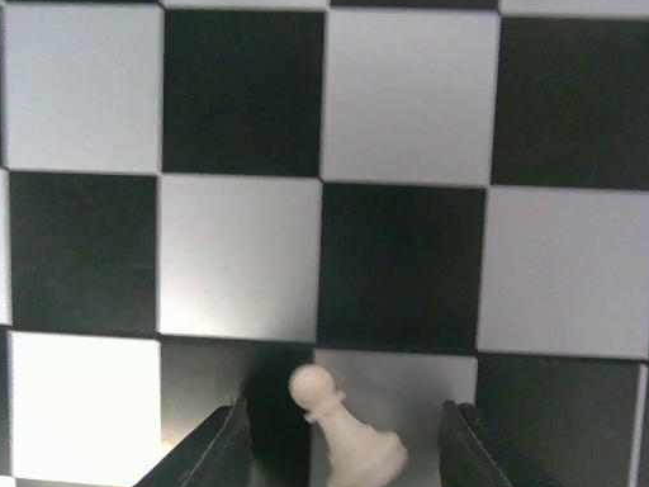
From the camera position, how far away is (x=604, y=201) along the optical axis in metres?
0.092

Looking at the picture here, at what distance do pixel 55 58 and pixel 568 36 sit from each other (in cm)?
9.7

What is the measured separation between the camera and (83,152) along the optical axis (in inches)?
3.85

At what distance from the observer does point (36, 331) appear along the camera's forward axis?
101 mm

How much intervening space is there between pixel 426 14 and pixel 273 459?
9.1 cm

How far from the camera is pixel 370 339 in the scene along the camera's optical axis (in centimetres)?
9.6

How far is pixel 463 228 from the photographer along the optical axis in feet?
0.308

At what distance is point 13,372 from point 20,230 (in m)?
0.030

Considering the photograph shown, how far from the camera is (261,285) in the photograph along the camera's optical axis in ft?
0.318

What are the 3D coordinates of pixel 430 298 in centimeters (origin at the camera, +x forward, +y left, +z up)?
(9.5, -2.0, -1.1)

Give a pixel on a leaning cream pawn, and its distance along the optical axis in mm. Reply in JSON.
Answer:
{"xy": [342, 440], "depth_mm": 88}

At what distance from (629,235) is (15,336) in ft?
0.404

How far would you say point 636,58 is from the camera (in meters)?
0.090

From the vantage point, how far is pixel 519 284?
0.094 meters

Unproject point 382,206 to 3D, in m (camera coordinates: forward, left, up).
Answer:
(0.095, -0.011, 0.007)
